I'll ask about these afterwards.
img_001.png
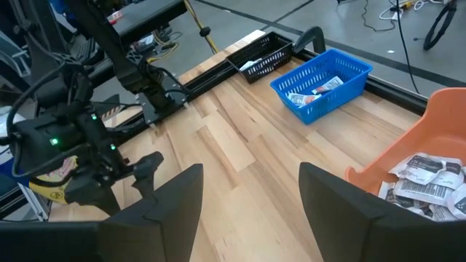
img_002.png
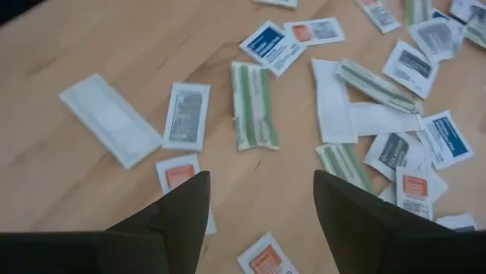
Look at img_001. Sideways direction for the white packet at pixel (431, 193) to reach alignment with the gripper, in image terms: left.
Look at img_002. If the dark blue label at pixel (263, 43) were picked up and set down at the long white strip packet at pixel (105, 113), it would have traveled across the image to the left.
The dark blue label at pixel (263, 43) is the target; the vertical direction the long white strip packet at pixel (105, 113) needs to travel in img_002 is up.
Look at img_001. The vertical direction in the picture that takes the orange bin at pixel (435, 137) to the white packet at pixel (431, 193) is down.
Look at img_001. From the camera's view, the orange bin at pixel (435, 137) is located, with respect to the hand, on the right.
